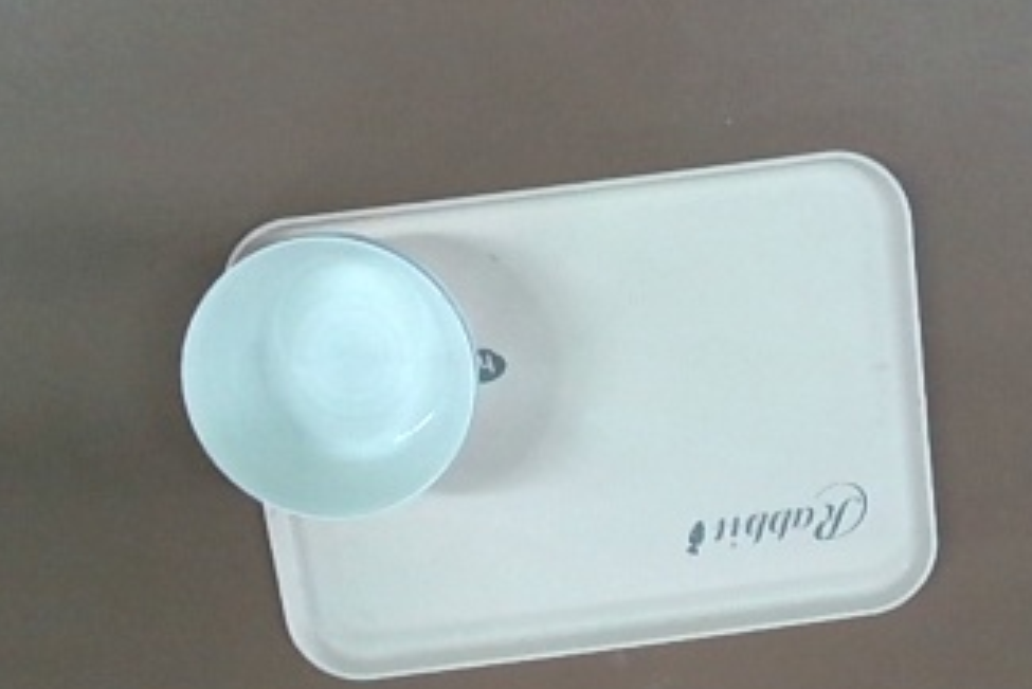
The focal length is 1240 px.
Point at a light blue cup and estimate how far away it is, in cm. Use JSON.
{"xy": [325, 350], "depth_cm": 54.3}
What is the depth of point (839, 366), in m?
0.57
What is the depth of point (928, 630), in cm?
59.7
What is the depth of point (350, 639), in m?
0.59
